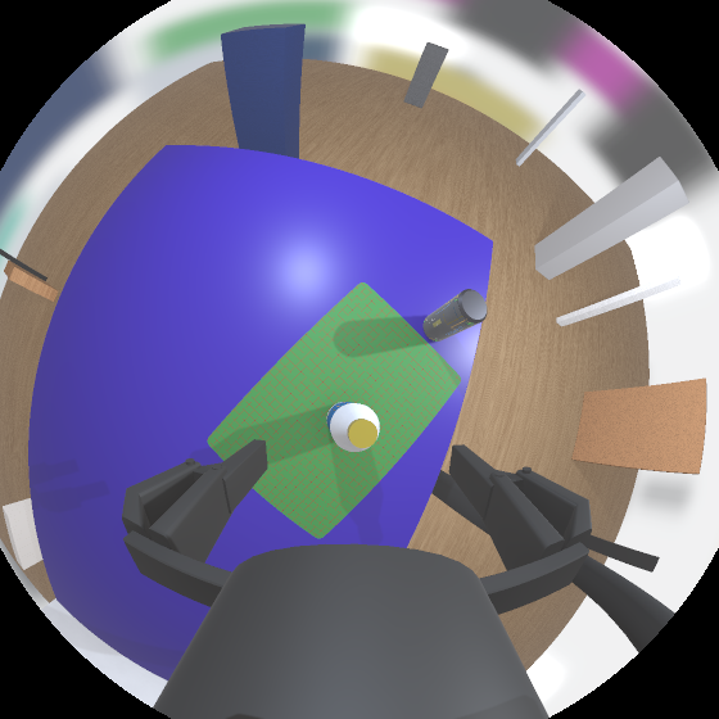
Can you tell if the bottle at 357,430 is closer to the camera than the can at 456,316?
yes

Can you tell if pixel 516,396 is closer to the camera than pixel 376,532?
no

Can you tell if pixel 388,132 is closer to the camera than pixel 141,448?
no

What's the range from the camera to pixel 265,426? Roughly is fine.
15 inches

